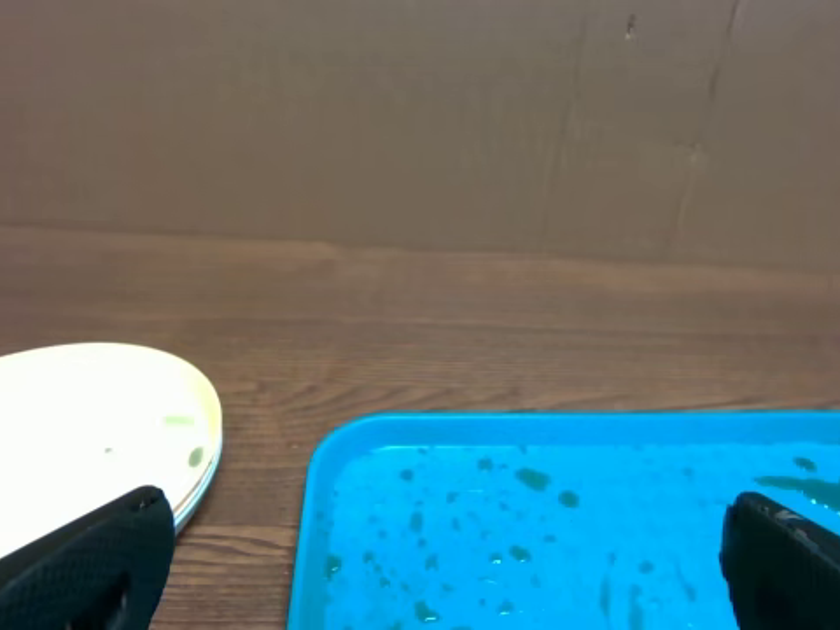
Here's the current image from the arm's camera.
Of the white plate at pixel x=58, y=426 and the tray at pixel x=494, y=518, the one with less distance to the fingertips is the tray.
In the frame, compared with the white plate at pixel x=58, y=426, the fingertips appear lower.
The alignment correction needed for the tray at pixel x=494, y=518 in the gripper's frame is 2.5 cm right and 15.8 cm down.
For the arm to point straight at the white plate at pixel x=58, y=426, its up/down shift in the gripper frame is 12.6 cm down.
